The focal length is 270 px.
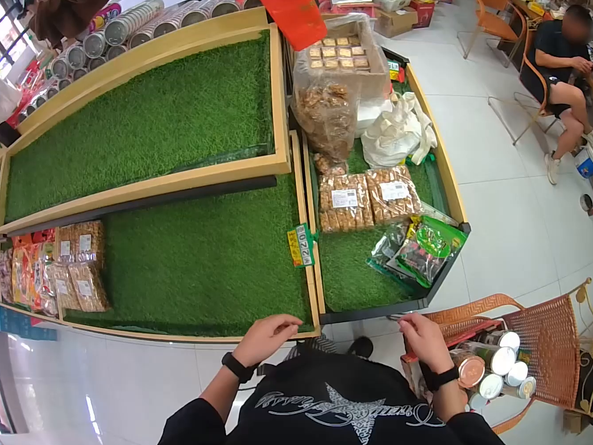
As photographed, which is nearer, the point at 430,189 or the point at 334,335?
the point at 430,189

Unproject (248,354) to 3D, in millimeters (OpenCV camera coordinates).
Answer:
(-85, 219, 410)

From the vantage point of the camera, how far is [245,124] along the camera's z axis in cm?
47.7

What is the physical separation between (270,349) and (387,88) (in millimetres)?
963

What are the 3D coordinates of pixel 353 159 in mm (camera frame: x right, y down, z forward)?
(213, -239, 985)

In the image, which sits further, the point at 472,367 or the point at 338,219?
the point at 338,219

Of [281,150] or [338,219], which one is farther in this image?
[338,219]

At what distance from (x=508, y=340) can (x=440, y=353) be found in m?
0.481

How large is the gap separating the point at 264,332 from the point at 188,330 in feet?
1.520

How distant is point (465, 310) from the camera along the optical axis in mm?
714

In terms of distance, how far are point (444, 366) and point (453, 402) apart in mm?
72

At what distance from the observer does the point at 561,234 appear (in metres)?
1.251

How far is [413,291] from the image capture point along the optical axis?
2.603 feet

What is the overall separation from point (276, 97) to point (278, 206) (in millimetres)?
445

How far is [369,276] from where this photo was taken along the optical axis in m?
0.834

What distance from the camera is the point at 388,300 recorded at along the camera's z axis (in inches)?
31.78

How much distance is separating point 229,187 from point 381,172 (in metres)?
0.590

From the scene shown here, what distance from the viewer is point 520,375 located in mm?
521

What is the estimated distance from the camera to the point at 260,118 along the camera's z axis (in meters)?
0.476

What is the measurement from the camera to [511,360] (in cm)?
51.1

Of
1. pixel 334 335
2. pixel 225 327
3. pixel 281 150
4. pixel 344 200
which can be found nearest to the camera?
pixel 281 150

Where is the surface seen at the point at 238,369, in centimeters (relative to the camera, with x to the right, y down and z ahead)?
(-10.4, 24.7, 40.4)

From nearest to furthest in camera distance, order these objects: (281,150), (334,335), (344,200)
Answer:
1. (281,150)
2. (344,200)
3. (334,335)
